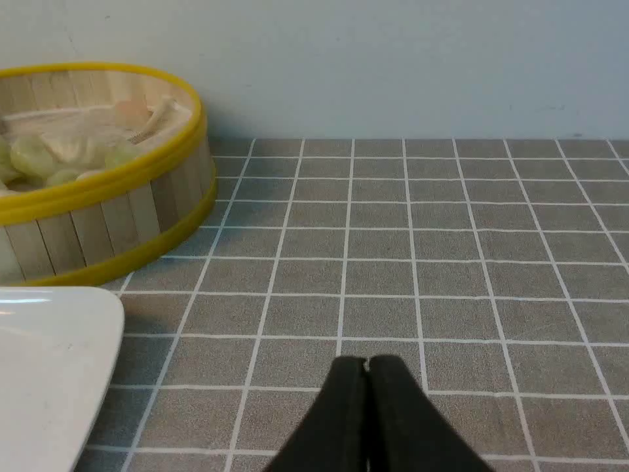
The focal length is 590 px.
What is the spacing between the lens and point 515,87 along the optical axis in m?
0.54

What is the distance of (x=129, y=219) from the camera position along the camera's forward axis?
0.40 metres

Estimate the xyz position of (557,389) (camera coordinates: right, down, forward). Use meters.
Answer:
(0.128, 0.081, 0.307)

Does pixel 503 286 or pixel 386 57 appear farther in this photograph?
pixel 386 57

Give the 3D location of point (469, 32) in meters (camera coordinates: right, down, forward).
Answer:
(0.135, -0.177, 0.516)

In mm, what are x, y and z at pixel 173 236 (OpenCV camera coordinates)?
(-100, 0, 430)

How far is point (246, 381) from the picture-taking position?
322 mm

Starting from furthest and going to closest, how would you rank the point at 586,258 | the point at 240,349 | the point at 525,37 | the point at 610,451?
the point at 525,37, the point at 586,258, the point at 240,349, the point at 610,451

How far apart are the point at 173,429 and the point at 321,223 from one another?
0.665 feet

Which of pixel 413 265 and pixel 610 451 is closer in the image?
pixel 610 451

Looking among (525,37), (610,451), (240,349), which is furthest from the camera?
(525,37)

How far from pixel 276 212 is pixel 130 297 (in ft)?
0.44

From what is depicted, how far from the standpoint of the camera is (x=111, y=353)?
31.2 centimetres

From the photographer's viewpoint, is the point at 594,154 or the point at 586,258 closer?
the point at 586,258

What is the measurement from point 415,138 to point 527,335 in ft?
0.92

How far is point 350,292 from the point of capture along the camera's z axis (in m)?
0.38

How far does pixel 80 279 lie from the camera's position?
39.1cm

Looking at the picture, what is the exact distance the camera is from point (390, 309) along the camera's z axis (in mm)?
367

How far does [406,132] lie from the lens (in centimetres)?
57.4

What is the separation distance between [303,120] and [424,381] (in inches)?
12.96

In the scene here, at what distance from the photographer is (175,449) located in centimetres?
28.8

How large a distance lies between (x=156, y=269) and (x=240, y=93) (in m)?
0.22

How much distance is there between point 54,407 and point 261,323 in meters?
0.12
